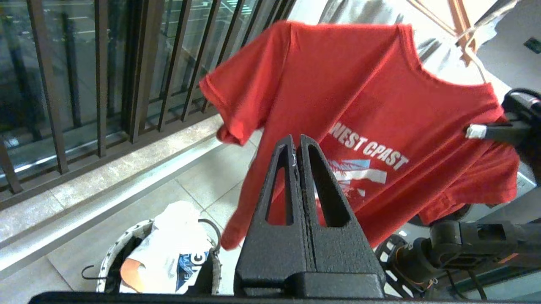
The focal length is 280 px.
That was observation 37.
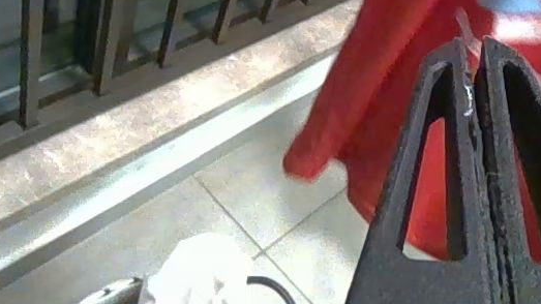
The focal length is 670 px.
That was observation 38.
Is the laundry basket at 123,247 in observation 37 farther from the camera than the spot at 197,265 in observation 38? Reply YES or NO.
NO

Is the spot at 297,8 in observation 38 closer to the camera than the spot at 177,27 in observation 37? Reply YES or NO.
NO

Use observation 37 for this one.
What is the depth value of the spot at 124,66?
Approx. 865 millimeters

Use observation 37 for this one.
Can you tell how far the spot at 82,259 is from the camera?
Approx. 1071 millimeters

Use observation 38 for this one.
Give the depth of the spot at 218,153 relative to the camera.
Approx. 1588 millimeters

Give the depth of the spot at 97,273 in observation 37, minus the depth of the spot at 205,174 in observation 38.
-527 millimeters

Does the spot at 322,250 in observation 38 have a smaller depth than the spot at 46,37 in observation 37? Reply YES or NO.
NO

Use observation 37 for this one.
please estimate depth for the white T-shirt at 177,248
Approx. 888 millimeters

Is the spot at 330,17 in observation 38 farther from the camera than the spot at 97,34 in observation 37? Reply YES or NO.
YES

